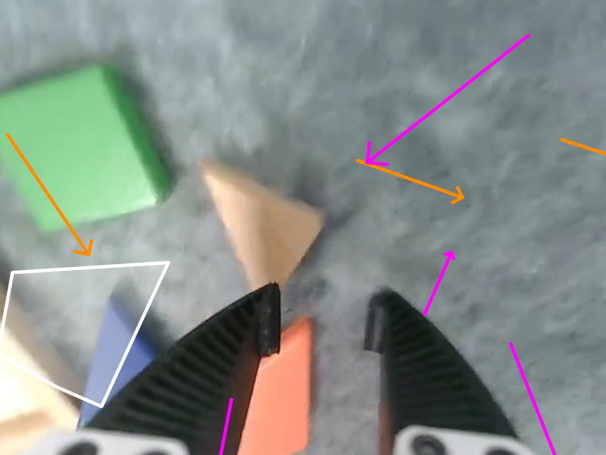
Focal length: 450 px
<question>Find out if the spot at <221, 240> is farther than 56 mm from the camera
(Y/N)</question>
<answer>Y</answer>
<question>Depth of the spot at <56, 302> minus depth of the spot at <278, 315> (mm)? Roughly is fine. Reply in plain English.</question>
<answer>by 23 mm</answer>
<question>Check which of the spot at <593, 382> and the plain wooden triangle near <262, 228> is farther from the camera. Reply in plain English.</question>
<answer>I'd go with the spot at <593, 382>.</answer>
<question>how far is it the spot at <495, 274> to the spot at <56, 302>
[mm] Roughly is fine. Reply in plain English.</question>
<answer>Around 131 mm.</answer>
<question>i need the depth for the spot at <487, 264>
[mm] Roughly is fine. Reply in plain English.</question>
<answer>Looks like 127 mm.</answer>
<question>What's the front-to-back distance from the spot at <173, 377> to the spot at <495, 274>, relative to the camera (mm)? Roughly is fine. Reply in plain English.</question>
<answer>I'd say 39 mm.</answer>
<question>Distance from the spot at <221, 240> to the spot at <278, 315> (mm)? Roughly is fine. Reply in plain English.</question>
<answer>About 27 mm apart.</answer>
